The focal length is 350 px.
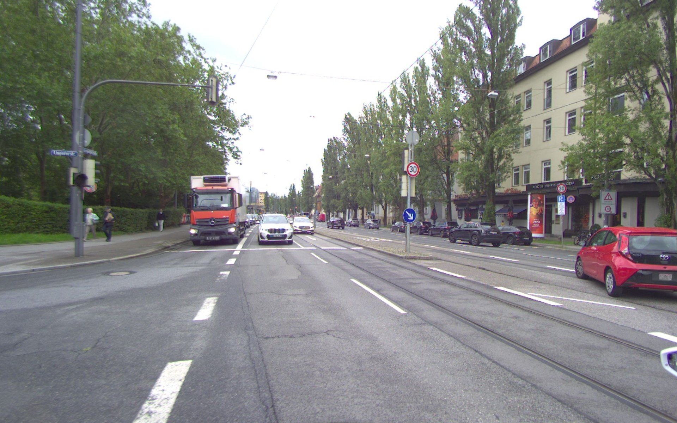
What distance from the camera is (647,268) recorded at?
6803mm

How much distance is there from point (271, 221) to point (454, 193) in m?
40.7

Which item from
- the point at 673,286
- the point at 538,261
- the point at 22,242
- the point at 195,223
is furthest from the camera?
the point at 195,223

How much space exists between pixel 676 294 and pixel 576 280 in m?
2.02

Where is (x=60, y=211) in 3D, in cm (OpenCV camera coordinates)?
(-1553, -15, 1919)

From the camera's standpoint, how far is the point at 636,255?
275 inches

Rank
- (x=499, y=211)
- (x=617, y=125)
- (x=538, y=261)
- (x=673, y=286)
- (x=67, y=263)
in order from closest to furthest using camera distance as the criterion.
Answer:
(x=673, y=286)
(x=67, y=263)
(x=538, y=261)
(x=617, y=125)
(x=499, y=211)

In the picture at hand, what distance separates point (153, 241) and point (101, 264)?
743 centimetres

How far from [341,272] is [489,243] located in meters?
14.8

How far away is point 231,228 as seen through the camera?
18342 mm

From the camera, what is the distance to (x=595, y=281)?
28.6 feet

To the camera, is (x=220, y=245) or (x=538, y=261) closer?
(x=538, y=261)

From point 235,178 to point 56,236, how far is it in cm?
870

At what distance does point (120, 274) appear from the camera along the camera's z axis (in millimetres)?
8571

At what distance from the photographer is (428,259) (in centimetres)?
1234

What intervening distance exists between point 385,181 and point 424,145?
16050 millimetres

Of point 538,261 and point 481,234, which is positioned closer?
point 538,261

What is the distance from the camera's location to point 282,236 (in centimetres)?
1803

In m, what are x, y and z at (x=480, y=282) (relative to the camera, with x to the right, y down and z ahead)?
(3.24, 1.52, 8.05)

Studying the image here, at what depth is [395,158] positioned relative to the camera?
5325cm

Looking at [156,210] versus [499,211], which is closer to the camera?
[156,210]

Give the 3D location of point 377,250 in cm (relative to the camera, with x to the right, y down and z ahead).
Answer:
(153, 149, 1464)

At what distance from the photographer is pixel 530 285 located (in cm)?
799
